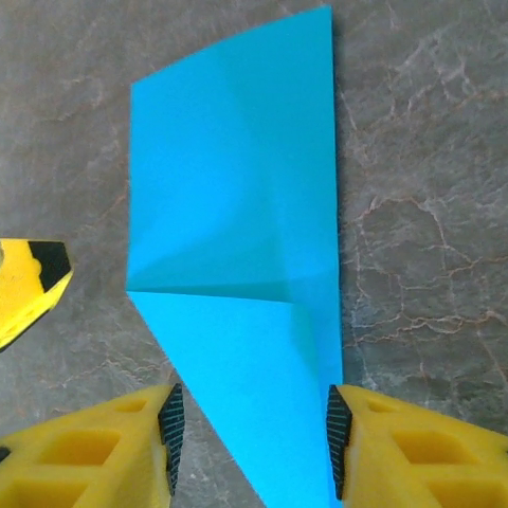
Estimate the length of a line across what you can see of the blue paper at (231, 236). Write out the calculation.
Real size ~ 16.1 cm
Endpoints: (226, 40), (238, 463)
Size in pixels = sqrt((238 - 226)**2 + (463 - 40)**2) = 423 px
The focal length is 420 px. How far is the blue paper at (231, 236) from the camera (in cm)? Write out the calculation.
Depth = focal length * real size / size in pixels = 420 * 16.1 / 423 = 16.0 cm
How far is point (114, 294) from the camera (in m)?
0.212
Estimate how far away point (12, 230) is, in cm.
31.0
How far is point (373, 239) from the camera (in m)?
0.125
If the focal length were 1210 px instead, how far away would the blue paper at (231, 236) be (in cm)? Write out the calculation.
Depth = focal length * real size / size in pixels = 1210 * 16.1 / 423 = 46.1 cm
